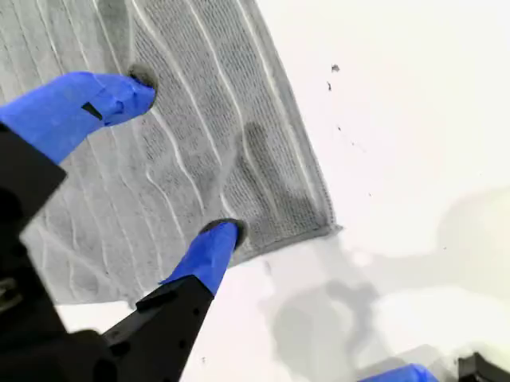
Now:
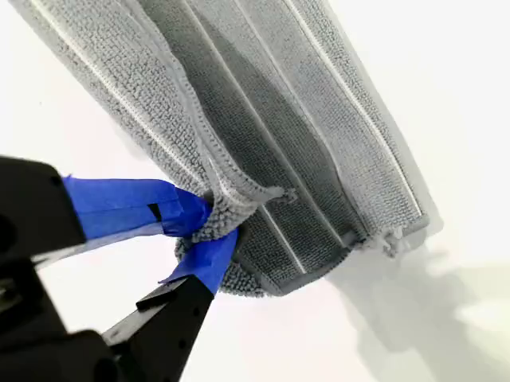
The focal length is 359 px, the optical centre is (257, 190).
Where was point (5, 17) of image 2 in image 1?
out of view
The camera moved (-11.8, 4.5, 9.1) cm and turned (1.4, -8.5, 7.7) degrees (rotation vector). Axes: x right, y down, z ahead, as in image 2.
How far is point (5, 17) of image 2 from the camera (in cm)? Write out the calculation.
In image 1: out of view, so can't triangulate
Estimated depth ≈ 28.4 cm
